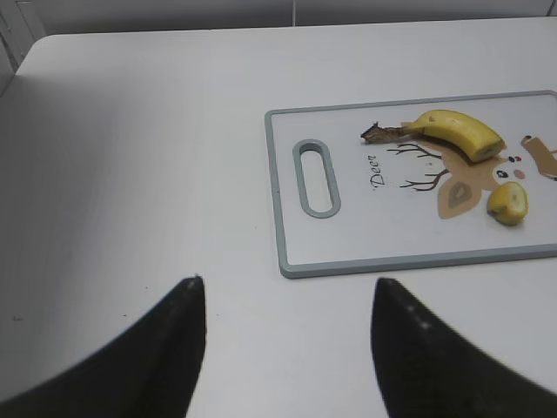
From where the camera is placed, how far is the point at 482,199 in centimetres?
42.5

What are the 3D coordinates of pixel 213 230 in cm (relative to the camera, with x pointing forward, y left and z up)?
(41.1, 6.5, -3.3)

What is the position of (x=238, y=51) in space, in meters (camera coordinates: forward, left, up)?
(0.607, 0.060, 0.204)

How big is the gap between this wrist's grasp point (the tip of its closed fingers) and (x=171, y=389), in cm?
4.0

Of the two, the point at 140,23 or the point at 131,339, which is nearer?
the point at 131,339

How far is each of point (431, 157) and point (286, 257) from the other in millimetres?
200

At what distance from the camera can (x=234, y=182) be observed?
1.474ft

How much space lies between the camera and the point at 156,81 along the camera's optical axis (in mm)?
563

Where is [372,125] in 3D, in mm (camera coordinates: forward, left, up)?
(500, -106, 82)

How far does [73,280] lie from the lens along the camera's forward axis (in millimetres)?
378

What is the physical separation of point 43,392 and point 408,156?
0.441m

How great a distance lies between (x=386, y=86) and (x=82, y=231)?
39.6 centimetres

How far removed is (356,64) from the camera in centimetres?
58.5

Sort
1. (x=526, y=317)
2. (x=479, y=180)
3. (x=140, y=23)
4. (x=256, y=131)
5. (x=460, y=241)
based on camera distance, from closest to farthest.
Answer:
(x=526, y=317) → (x=460, y=241) → (x=479, y=180) → (x=256, y=131) → (x=140, y=23)

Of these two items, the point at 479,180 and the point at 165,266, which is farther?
the point at 479,180

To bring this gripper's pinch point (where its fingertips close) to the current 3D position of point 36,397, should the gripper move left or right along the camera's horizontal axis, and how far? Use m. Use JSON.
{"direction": "left", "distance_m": 0.039}

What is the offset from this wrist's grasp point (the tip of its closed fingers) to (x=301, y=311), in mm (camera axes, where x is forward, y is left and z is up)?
(237, -15, -64)

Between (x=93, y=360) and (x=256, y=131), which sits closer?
(x=93, y=360)

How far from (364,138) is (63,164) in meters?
0.331

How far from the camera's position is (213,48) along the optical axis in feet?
2.009

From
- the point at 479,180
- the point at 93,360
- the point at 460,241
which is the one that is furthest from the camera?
the point at 479,180

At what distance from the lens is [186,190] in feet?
1.453

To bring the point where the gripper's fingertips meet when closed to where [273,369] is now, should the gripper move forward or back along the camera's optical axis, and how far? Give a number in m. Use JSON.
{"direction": "forward", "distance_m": 0.207}

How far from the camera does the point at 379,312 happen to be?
110 mm

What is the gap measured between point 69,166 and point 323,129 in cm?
28.4

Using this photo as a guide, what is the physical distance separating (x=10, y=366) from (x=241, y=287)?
0.185m

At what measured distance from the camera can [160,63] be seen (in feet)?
1.934
